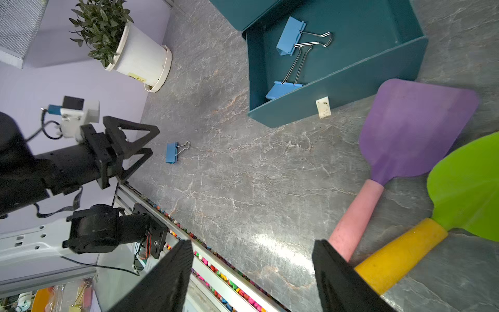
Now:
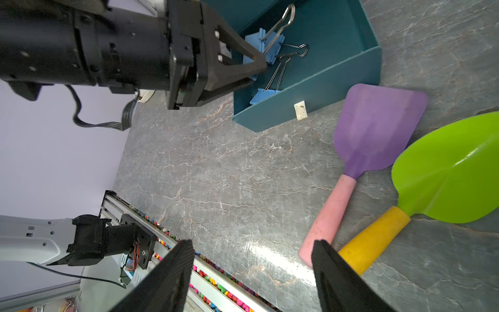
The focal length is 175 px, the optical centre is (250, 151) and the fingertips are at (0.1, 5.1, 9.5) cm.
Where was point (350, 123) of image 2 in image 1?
[380, 123]
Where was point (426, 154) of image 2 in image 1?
[471, 162]
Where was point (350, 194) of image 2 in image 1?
[376, 202]
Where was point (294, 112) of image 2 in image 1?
[316, 108]
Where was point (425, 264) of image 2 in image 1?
[462, 284]
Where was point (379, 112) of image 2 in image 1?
[415, 112]
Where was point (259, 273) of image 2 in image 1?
[273, 274]
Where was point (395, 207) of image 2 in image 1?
[430, 219]
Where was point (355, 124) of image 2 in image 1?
[385, 125]
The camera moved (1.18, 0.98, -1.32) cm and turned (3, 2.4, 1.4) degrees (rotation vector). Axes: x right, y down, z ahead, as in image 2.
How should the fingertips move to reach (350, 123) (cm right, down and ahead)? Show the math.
Match in image 1: (380, 123)
Lens distortion: small
Corrected for the turn = (380, 123) rotated by (-3, -2.4, -1.4) degrees = (368, 130)
Disparity in x = 368 - 350 = 18 px
Pixels from centre = 368 - 250 = 118 px
Depth = (focal length * move right - pixels from centre * move ahead) / disparity = (175 * 1.18 - 118 * (-1.32)) / 18 = (206.5 - (-155.76)) / 18 = 362.26 / 18 = 20.1 cm
Right of the camera ≈ 11.5 cm
Down from the camera ≈ -3.0 cm
Offset = (right, down, depth) - fingertips = (11.5, -3.0, 20.1) - (0.1, 5.1, 9.5) = (11.4, -8.1, 10.6) cm
Would closing now pinch that exact spot? no
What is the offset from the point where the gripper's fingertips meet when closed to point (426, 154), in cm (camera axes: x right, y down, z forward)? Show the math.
Match in image 1: (471, 162)
Lens distortion: small
Corrected for the turn = (471, 162) rotated by (-3, -2.4, -1.4) degrees = (454, 165)
Disparity in x = 454 - 426 = 28 px
Pixels from centre = 454 - 250 = 204 px
Depth = (focal length * move right - pixels from centre * move ahead) / disparity = (175 * 1.18 - 204 * (-1.32)) / 28 = (206.5 - (-269.28)) / 28 = 475.78 / 28 = 17.0 cm
Right of the camera = (x - centre x) * depth / focal length = (426 - 250) * 17.0 / 175 = 17.1 cm
Down from the camera = (y - centre y) * depth / focal length = (154 - 151) * 17.0 / 175 = 0.3 cm
Offset = (right, down, depth) - fingertips = (17.1, 0.3, 17.0) - (0.1, 5.1, 9.5) = (17.0, -4.8, 7.5) cm
Would closing now pinch that exact spot? no
